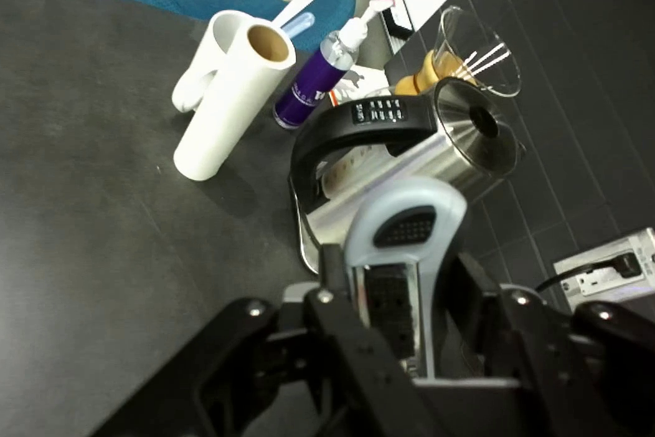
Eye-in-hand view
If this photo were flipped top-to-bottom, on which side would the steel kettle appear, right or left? right
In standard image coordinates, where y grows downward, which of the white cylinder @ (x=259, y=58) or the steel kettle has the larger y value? the steel kettle
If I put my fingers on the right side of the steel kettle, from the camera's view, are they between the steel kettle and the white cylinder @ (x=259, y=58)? no
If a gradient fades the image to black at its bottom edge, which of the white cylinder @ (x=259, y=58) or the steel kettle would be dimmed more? the steel kettle
